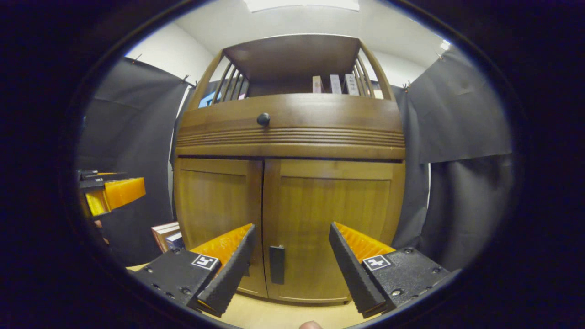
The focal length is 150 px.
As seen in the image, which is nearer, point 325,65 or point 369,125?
point 369,125

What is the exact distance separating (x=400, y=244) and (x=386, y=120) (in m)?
1.066

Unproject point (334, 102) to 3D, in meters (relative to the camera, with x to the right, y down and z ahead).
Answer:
(0.081, -0.144, 0.250)

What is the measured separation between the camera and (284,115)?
0.260 m

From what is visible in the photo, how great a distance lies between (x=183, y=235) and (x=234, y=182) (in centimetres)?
29.3

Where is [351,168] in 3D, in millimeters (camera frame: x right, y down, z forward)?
(101, 1, 239)

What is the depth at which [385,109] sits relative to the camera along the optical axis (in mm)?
234

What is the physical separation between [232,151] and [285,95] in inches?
6.52

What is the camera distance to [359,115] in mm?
240

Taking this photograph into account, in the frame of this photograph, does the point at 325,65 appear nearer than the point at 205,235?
No

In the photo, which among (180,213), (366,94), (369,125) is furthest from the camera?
(366,94)

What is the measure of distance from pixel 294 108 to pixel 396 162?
0.752ft

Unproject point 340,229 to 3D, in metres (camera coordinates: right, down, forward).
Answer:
(0.047, 0.069, 0.128)

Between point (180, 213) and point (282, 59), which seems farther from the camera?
point (282, 59)

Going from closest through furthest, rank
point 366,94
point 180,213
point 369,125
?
point 369,125 → point 180,213 → point 366,94

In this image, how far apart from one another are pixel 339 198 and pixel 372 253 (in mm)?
170

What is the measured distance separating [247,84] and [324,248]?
897 millimetres

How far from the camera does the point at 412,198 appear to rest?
2.392 feet

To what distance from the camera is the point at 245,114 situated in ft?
0.896

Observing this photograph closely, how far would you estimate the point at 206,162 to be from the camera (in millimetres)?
283

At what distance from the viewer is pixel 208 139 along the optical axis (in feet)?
0.923

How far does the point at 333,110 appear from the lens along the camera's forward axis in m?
0.248

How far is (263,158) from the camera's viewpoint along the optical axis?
266mm
